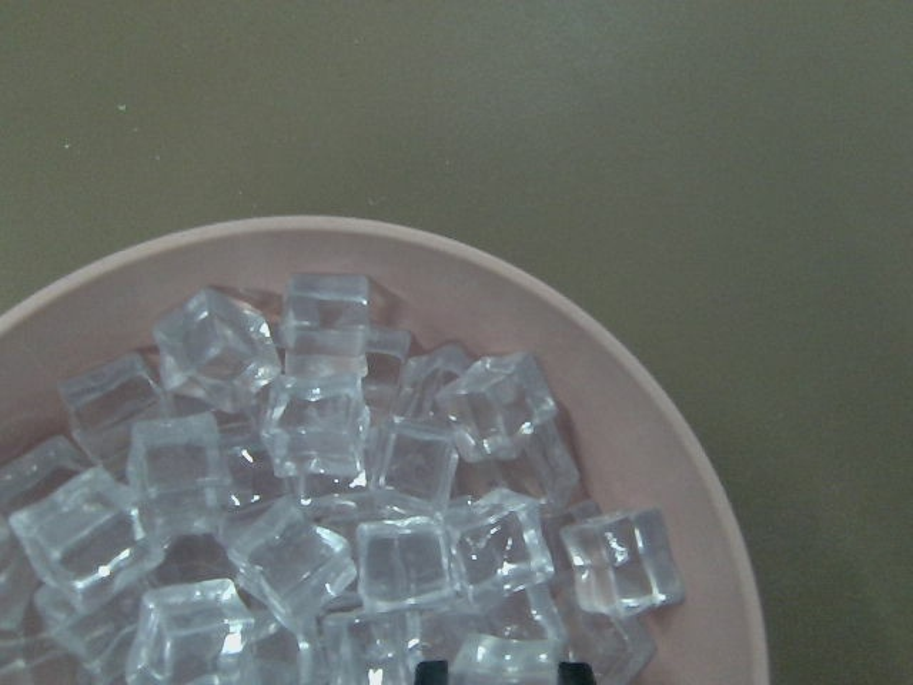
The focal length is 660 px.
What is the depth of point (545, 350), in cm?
18.9
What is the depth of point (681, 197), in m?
0.28
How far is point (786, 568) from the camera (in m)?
0.25
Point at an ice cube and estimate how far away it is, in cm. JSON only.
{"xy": [87, 545], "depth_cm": 16.2}
